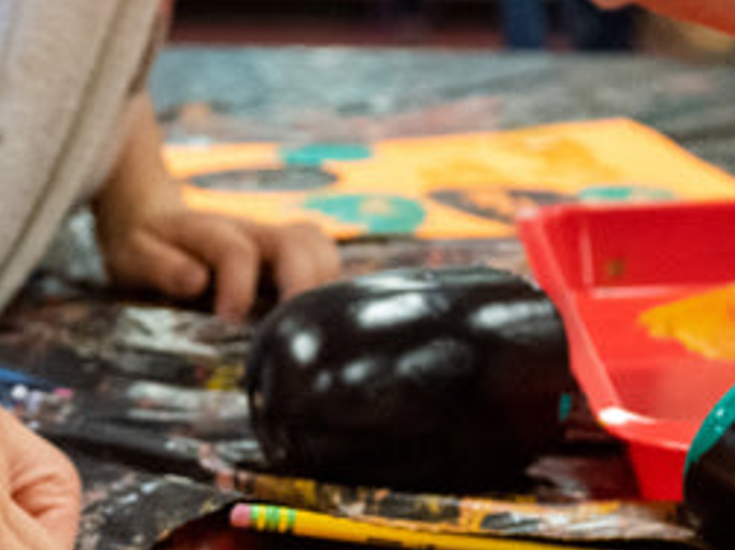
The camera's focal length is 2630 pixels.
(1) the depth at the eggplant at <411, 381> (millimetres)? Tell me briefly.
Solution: In camera coordinates, the eggplant at <411, 381> has a depth of 889 mm.
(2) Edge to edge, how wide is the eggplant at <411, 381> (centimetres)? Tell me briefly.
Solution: The eggplant at <411, 381> measures 7.5 cm across.
